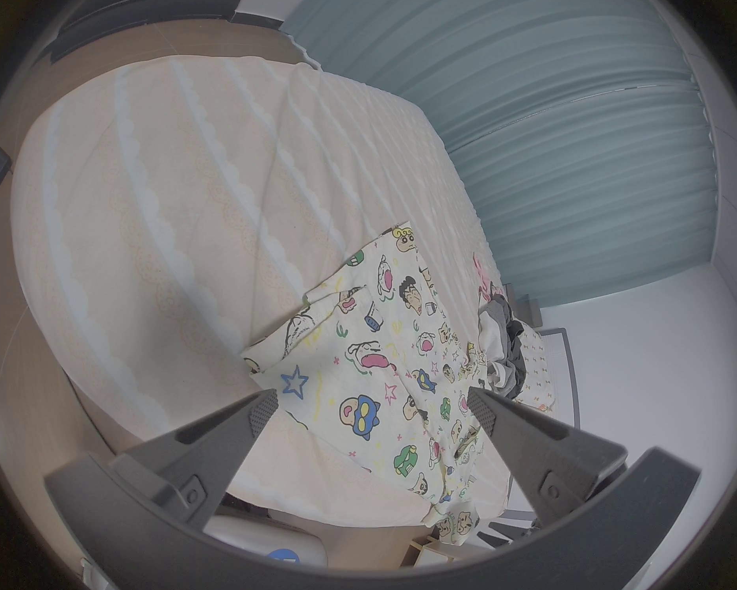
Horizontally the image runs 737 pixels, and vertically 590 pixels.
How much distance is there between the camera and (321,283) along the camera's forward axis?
204mm

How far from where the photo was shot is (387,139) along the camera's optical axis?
1.391 ft

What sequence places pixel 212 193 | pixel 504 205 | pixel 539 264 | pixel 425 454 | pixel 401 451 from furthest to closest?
pixel 539 264 → pixel 504 205 → pixel 425 454 → pixel 401 451 → pixel 212 193

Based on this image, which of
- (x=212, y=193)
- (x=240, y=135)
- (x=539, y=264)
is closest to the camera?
(x=212, y=193)

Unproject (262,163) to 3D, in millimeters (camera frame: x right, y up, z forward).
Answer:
(-109, 135, 174)

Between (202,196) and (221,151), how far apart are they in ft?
0.184

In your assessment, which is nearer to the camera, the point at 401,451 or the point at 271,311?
the point at 271,311

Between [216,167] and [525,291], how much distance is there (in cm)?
227.1

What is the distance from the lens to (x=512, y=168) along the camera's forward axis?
1.042 meters

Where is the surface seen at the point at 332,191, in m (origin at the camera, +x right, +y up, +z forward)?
(-0.046, 0.132, 0.243)

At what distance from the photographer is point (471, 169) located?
1.167m

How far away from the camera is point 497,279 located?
1148mm

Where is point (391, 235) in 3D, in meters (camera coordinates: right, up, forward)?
(0.036, 0.094, 0.315)

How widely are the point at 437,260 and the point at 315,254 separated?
0.325 metres

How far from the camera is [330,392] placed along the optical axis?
0.164m

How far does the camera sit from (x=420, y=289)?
346mm

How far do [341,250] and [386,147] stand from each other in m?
0.340

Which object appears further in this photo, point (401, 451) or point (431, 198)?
point (431, 198)

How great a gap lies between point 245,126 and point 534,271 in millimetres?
2066

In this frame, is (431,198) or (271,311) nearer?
(271,311)

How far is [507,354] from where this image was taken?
60.8cm

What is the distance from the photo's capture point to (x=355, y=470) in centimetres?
17.2

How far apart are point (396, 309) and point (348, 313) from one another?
0.325 ft
